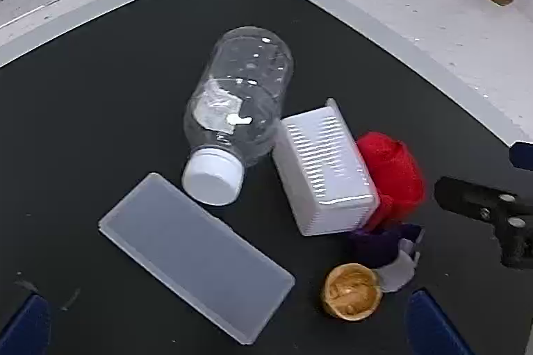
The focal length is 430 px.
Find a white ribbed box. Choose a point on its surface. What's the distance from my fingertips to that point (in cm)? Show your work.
Where the fingertips would meet: pixel (221, 285), depth ≈ 13.1 cm
White ribbed box: pixel (326, 171), depth ≈ 24.0 cm
Forward = object depth − fingertip depth = 24.0 − 13.1 = 10.9 cm
Right of the fingertips ≈ 6.0 cm
Down from the fingertips ≈ -3.6 cm
Straight-line distance = √(forward² + right² + down²) = √(10.9² + 6.0² + (-3.6)²) = 13.0 cm
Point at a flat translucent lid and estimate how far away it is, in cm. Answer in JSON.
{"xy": [196, 255], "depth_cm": 23.4}
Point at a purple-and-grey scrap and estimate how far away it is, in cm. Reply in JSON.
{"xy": [391, 258], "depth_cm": 22.8}
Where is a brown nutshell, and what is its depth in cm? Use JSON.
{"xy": [350, 290], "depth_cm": 23.2}
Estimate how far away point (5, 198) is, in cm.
23.5
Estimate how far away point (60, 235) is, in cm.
23.0
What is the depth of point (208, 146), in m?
0.238
